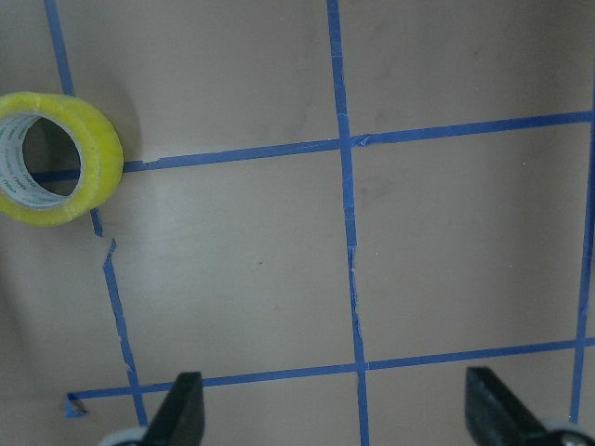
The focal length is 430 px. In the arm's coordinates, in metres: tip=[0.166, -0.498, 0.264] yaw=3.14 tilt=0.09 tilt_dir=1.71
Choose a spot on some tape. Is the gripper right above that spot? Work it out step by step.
Tape: pixel (25, 202)
Where the gripper would land: (308, 228)
Error right in the picture ≈ -0.246 m
Error up in the picture ≈ 0.039 m
Picture right, in the arm's axes = (cos(yaw), sin(yaw)) = (cos(3.14), sin(3.14)) = (-1.000, 0.002)
Picture up, in the arm's axes = (-sin(yaw), cos(yaw)) = (-0.002, -1.000)
Move = error right × picture right + error up × picture up = -0.246 × (-1.000, 0.002) + 0.039 × (-0.002, -1.000) = (0.246, -0.039) m
Target = tip + move = (0.166, -0.498) + (0.246, -0.039) = (0.412, -0.537) m
Distance to move = √(0.246² + (-0.039)²) = 0.249 m
Lined up (within 0.02 m)? 0.249 ≥ 0.02, so no
